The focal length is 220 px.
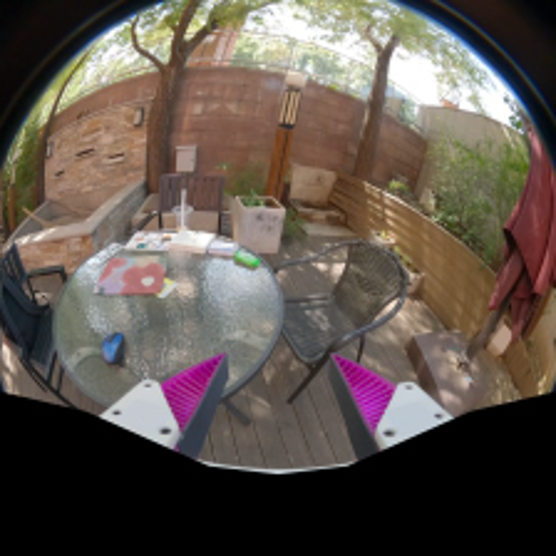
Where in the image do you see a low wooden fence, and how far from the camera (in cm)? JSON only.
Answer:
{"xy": [435, 256], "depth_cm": 195.4}

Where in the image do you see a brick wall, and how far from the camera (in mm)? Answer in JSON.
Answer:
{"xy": [224, 112], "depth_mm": 2590}

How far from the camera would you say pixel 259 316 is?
0.58 m

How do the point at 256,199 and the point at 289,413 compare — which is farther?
the point at 256,199

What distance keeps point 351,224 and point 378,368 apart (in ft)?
8.68

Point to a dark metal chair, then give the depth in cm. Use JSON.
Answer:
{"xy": [336, 299], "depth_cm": 121.4}

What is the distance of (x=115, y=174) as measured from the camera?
2.42 metres

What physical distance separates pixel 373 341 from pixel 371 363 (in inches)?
9.31

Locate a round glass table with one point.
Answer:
[187,311]

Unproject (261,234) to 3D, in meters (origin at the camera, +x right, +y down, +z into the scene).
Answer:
(-0.165, -0.427, 2.140)

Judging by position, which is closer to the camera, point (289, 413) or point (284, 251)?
point (289, 413)

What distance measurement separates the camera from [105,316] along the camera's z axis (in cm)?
44.7

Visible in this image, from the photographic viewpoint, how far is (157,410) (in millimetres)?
68

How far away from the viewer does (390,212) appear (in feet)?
8.32

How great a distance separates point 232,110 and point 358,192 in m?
2.44

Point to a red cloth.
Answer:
(529, 237)

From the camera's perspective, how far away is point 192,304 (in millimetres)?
566

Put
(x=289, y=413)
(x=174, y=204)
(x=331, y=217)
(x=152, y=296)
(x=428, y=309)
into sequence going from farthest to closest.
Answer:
(x=331, y=217) > (x=428, y=309) > (x=174, y=204) > (x=289, y=413) > (x=152, y=296)

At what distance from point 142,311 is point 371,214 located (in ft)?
10.34

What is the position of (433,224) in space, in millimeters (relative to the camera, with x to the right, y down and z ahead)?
(1734, -591, 1921)

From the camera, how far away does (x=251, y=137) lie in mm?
2987

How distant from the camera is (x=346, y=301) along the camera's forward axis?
1158 mm

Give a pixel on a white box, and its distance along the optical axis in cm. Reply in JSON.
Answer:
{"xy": [256, 229], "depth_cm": 208.1}
